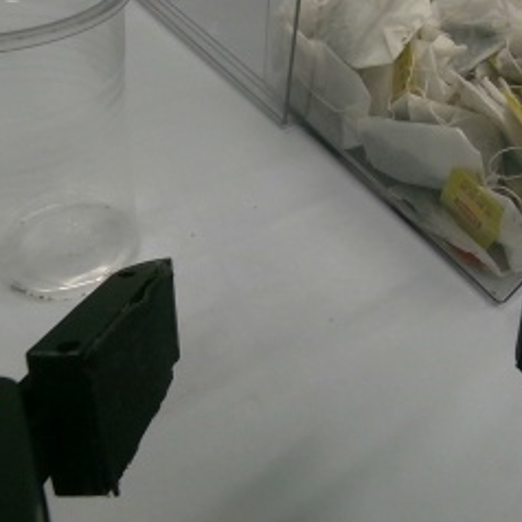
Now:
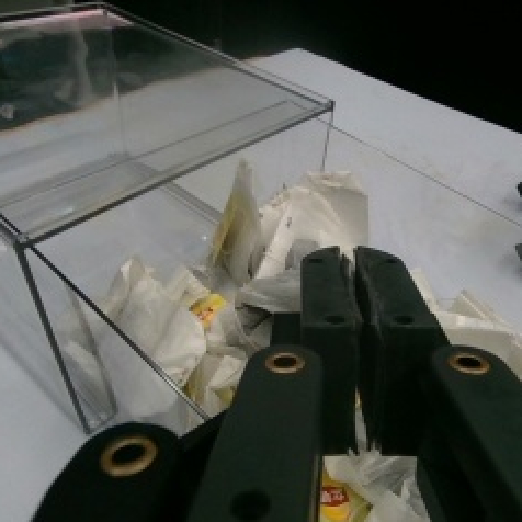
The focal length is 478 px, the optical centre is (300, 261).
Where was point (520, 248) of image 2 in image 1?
moved
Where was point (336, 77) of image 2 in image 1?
out of view
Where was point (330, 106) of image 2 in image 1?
out of view
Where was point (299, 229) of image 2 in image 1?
out of view
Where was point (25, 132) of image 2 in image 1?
out of view
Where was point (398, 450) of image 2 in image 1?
on the gripper
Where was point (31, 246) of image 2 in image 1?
out of view
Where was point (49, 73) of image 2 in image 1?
out of view
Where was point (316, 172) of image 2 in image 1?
out of view
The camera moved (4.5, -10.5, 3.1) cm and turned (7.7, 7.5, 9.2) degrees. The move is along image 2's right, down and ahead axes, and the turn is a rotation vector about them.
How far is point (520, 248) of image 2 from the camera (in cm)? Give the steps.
Match in image 1: it moved, so can't triangulate
Depth ≈ 19.4 cm
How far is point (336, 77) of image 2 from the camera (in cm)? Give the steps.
Match in image 1: out of view, so can't triangulate
Depth ≈ 55.6 cm
